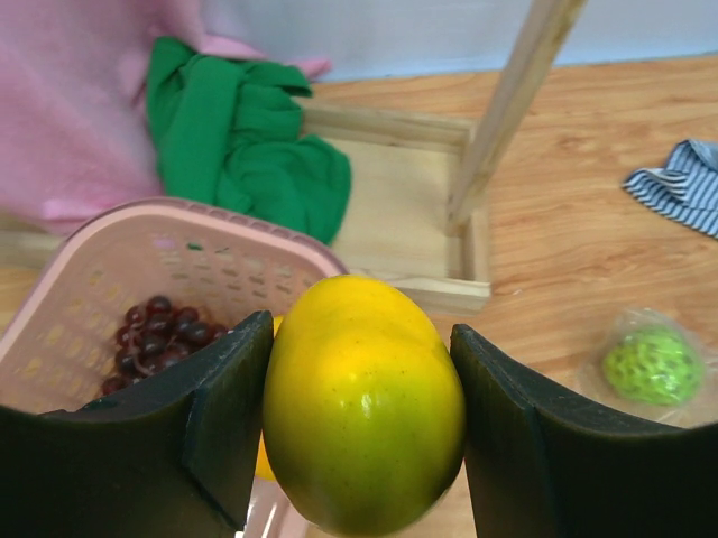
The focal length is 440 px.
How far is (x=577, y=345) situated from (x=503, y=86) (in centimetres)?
27.8

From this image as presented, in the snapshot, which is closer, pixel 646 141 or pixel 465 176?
pixel 465 176

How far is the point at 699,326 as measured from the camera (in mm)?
484

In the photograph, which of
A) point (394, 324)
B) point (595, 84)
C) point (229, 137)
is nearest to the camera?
point (394, 324)

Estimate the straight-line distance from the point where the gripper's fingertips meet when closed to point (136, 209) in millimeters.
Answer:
212

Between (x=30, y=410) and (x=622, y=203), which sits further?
(x=622, y=203)

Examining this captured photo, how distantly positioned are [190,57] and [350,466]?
1.709ft

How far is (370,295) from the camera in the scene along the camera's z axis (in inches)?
4.96

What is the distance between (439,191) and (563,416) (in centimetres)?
47.9

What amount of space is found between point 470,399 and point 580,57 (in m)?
0.744

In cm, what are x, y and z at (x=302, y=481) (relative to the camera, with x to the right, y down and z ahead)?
(-1.4, 4.7, 9.8)

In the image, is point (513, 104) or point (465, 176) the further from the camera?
point (465, 176)

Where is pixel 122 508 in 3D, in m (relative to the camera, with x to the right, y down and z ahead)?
(-0.034, 0.033, 0.061)

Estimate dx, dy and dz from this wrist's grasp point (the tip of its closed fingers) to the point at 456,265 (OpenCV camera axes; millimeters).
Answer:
(100, -27, 337)

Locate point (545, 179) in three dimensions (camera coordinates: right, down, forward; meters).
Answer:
(0.232, -0.120, 0.563)

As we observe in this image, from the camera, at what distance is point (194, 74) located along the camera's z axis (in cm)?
46.0

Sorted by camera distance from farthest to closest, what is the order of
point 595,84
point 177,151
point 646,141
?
point 595,84
point 646,141
point 177,151

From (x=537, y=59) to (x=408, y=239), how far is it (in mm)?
236

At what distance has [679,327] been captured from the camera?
40.8 centimetres

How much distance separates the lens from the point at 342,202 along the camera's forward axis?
505mm

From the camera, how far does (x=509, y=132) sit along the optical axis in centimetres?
35.9

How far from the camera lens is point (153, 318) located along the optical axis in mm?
331

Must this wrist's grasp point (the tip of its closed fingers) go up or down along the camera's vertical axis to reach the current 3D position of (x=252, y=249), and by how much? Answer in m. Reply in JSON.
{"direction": "up", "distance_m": 0.035}

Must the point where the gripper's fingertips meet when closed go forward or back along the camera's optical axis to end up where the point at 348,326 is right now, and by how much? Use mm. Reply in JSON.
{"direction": "back", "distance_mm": 38}

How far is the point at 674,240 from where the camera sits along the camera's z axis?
537 millimetres

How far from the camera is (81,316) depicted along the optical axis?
0.294 m

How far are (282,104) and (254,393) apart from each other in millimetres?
446
